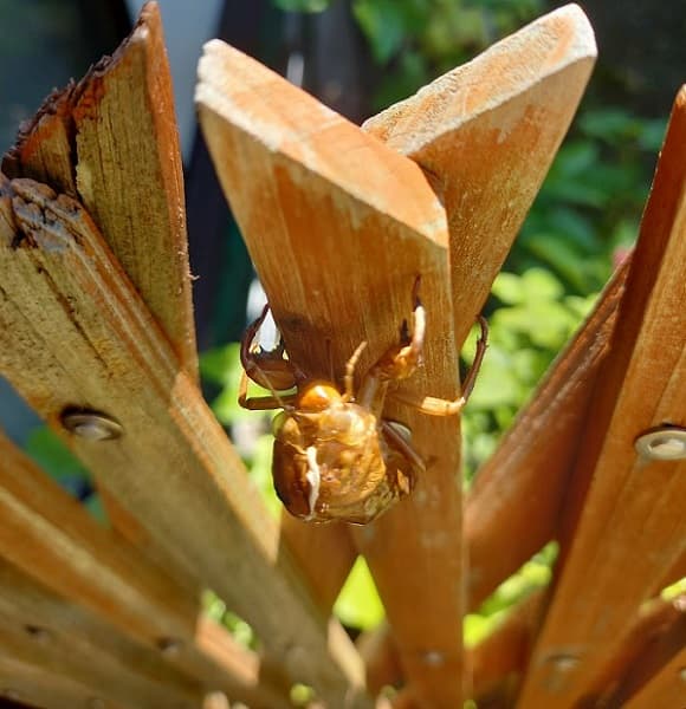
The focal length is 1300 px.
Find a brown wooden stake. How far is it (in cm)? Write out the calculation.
Pixel: (354, 264)
Edges: (259, 65), (458, 698)
Size in pixels = sqrt((458 - 259)^2 + (698 - 65)^2) = 664 px
True size ≈ 7.2 cm
Depth = focal length * true size / size in pixels = 1300 * 7.2 / 664 = 14.1 cm
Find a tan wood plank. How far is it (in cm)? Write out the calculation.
Pixel: (536, 459)
Edges: (470, 607), (626, 262)
Size in pixels = sqrt((626 - 470)^2 + (607 - 262)^2) = 379 px
True size ≈ 5.9 cm
Depth = focal length * true size / size in pixels = 1300 * 5.9 / 379 = 20.2 cm
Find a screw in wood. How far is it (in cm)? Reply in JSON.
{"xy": [91, 424], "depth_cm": 16.9}
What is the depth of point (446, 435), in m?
0.17
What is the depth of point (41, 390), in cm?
16.5
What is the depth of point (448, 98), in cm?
14.2
